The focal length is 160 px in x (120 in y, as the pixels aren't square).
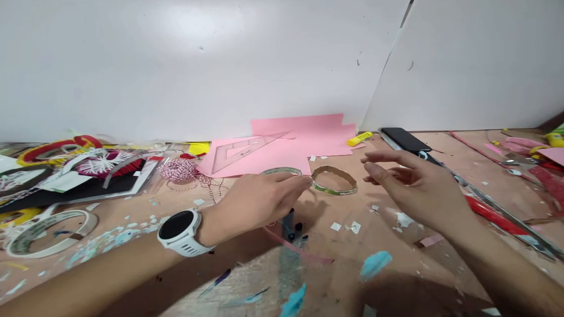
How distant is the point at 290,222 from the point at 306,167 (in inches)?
7.14

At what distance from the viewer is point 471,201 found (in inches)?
12.51

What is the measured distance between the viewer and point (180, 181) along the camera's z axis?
0.39 m

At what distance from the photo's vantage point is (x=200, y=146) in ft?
1.67

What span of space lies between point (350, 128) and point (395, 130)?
0.15 meters

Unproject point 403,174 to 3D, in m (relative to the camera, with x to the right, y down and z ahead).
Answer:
(0.177, 0.030, 0.217)

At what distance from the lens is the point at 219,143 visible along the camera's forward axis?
0.51 meters

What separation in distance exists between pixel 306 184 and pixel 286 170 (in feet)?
0.28

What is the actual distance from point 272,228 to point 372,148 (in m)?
0.44

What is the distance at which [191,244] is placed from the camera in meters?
0.17

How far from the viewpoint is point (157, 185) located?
386 millimetres

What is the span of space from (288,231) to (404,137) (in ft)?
1.64

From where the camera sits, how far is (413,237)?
0.28 metres

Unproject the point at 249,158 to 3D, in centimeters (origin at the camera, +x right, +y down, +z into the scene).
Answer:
(-9.0, -0.3, 44.2)

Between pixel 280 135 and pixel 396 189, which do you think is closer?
pixel 396 189

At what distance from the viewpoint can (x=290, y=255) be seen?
26.2 centimetres

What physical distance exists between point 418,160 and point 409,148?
34.8 centimetres

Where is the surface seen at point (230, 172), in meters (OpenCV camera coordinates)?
(-0.130, 0.047, 0.409)

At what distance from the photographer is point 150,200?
356 millimetres
